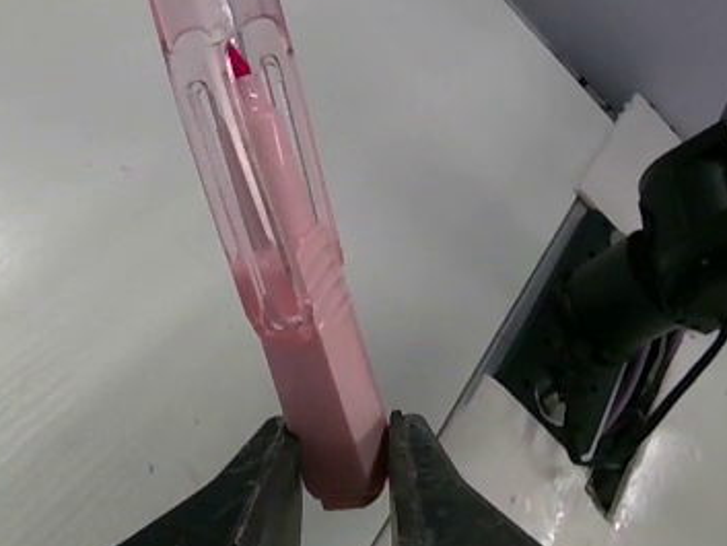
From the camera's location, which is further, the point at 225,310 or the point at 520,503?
the point at 520,503

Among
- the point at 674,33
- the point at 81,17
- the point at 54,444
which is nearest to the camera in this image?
the point at 54,444

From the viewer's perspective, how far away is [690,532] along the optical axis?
1.567ft

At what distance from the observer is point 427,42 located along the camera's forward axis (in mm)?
570

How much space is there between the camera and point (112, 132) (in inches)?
14.86

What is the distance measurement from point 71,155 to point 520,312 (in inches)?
10.49

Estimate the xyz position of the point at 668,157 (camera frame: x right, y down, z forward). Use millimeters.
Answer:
(162, -61, 430)

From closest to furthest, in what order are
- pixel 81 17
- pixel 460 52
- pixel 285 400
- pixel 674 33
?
pixel 285 400 → pixel 81 17 → pixel 460 52 → pixel 674 33

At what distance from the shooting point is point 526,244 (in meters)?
0.523

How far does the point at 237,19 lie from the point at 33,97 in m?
0.277

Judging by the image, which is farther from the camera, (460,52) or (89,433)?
(460,52)

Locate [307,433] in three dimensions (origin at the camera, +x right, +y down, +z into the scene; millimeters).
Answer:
(-9, 26, 130)

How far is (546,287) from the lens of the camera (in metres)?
0.506

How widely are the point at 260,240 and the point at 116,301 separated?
227 mm

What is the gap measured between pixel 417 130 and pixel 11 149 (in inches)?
9.92

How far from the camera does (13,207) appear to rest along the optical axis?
1.084 feet

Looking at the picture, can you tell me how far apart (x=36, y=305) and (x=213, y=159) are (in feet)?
0.718

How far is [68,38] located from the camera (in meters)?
0.391

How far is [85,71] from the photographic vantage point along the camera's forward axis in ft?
1.269

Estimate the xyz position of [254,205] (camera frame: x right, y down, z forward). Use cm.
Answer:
(-1.7, -1.0, 12.5)

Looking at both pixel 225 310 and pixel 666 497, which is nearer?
pixel 225 310

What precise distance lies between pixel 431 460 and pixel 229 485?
2.9 cm

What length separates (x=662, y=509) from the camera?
0.473 meters
